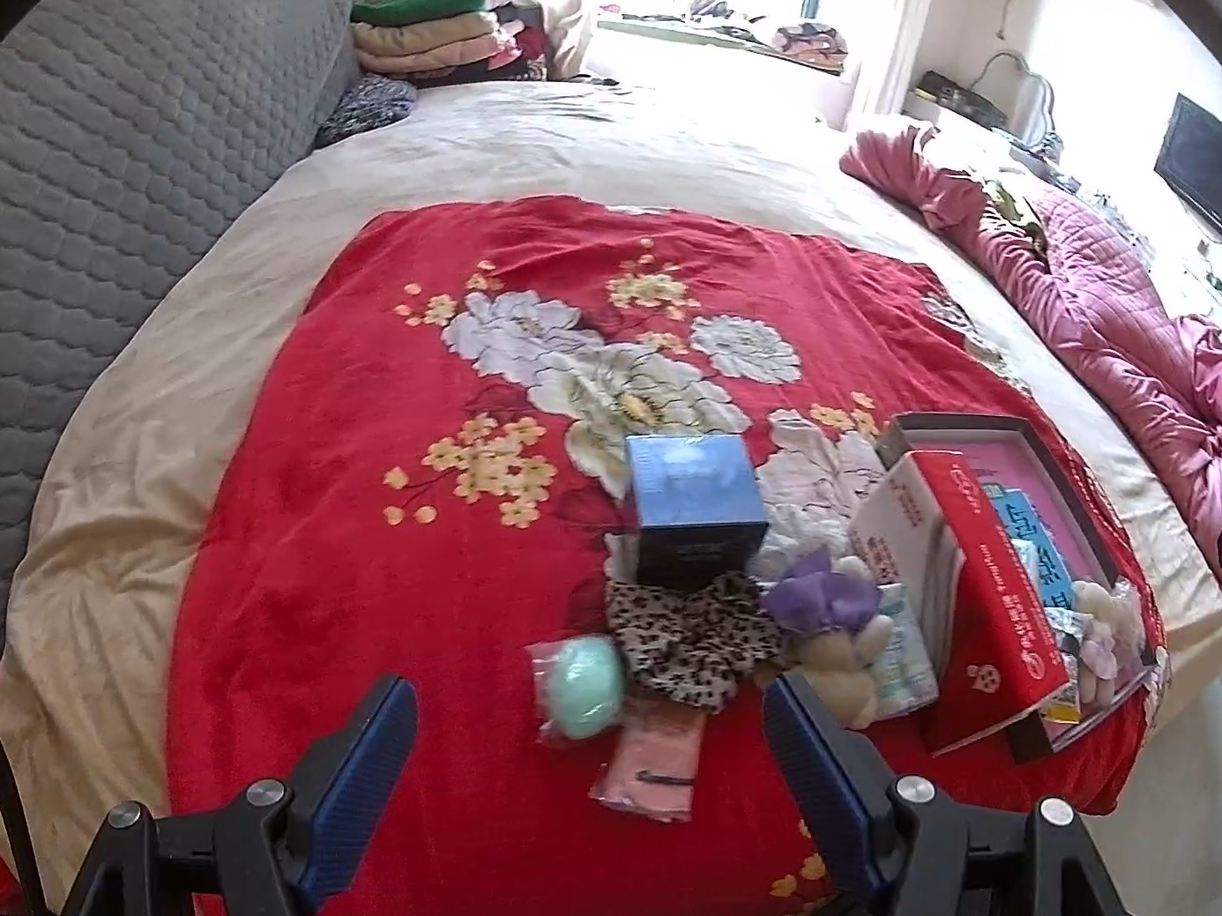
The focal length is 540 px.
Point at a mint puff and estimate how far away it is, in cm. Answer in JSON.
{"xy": [587, 684], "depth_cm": 25.3}
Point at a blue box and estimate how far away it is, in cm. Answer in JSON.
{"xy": [693, 497], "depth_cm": 29.7}
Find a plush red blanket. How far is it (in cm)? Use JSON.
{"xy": [336, 554], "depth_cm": 30.6}
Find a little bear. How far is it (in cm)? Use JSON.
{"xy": [838, 669], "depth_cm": 26.9}
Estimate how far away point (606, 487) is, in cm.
37.6
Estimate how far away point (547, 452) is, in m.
0.381
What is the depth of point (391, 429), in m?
0.373
